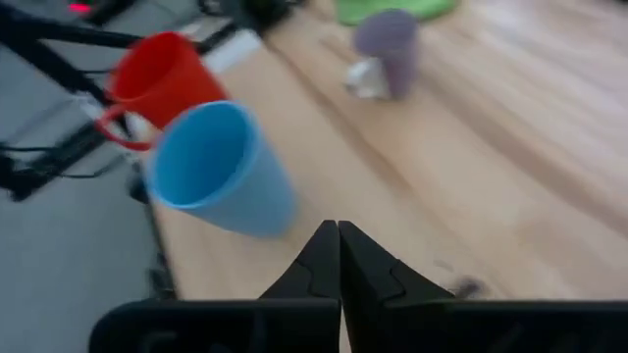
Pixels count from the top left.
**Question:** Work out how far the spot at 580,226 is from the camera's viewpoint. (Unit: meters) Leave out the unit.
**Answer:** 0.324

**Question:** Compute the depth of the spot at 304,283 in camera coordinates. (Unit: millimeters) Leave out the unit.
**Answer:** 63

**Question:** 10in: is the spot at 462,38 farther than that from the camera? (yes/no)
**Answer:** Yes.

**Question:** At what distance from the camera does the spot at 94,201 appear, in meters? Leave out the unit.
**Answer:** 1.870

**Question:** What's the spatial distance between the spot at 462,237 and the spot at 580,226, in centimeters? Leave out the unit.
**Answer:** 11.4

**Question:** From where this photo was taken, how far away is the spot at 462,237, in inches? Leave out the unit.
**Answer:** 14.0

